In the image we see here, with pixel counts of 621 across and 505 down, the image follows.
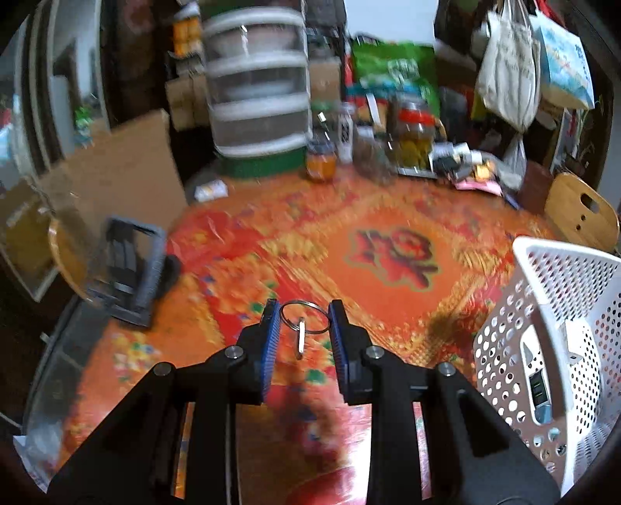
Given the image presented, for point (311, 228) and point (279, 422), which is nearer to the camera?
point (279, 422)

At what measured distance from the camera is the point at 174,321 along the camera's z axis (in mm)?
244

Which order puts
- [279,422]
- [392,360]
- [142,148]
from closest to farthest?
[392,360] → [279,422] → [142,148]

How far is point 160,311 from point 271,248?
0.583 feet

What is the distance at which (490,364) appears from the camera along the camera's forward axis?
13.3 cm

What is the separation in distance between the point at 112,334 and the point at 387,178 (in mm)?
562

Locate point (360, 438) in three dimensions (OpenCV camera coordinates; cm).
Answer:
(4.8, 16.2, 14.5)

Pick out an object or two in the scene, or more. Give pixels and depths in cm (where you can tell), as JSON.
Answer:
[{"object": "grey phone stand", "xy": [128, 268], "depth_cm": 22.6}, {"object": "metal key ring", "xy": [304, 318]}, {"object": "cardboard box", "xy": [124, 167], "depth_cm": 25.1}, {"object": "red patterned tablecloth", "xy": [349, 252], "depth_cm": 32.3}, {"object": "white perforated basket", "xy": [562, 311]}, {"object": "drawer tower", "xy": [258, 81], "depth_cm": 41.2}]

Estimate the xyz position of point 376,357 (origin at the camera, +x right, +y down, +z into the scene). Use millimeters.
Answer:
(24, 37, 70)

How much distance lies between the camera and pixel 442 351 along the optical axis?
196 mm

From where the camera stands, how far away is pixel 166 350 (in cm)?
21.3

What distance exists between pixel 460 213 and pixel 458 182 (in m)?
0.108

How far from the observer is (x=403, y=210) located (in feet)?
1.307

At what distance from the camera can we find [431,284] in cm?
26.7

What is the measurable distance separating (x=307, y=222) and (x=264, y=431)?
0.302 meters

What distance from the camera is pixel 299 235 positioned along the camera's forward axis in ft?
1.173

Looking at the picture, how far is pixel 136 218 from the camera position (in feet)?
0.957

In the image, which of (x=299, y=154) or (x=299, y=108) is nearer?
(x=299, y=108)
